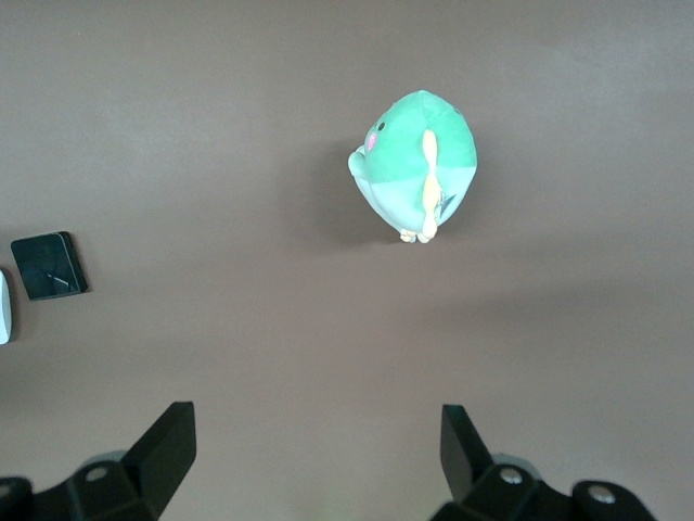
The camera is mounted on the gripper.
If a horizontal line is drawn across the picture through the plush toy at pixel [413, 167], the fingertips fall below it.
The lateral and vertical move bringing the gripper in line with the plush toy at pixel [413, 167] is 3 inches to the right and 5 inches up.
